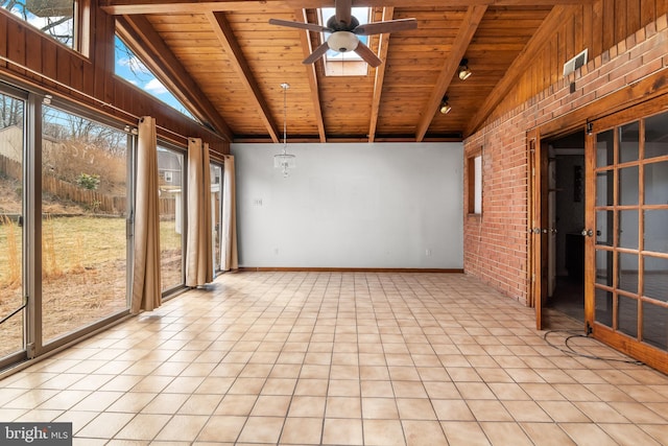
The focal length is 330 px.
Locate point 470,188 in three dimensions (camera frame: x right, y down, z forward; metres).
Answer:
(2.64, -0.67, 6.35)

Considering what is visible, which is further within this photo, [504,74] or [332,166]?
[332,166]

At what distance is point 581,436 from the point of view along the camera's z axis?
5.65 ft

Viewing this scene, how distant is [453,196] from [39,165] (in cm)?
620

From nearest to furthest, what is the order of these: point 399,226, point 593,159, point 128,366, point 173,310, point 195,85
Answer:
1. point 128,366
2. point 593,159
3. point 173,310
4. point 195,85
5. point 399,226

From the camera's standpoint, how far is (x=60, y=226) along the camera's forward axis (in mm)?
2875

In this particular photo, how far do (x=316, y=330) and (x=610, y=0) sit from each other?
4.00 m

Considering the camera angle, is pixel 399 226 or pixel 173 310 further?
pixel 399 226

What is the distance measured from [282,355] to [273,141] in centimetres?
489

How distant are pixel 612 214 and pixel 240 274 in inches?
224

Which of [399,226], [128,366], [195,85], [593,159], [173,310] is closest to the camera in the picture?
[128,366]

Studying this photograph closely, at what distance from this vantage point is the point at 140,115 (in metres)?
3.79

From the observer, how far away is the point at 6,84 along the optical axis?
2.36 meters

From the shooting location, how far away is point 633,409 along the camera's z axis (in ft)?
6.40

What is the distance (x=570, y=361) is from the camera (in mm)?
2586

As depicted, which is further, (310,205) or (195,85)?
(310,205)

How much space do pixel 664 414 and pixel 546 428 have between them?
0.78 meters

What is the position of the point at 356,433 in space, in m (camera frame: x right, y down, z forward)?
(0.12, 1.12, 1.74)

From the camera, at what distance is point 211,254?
5.24 m

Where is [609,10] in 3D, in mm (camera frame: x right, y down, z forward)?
(2414, -1860, 2873)

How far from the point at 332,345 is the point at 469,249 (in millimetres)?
4292

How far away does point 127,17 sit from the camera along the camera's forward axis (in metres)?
3.56

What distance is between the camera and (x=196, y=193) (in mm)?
4832
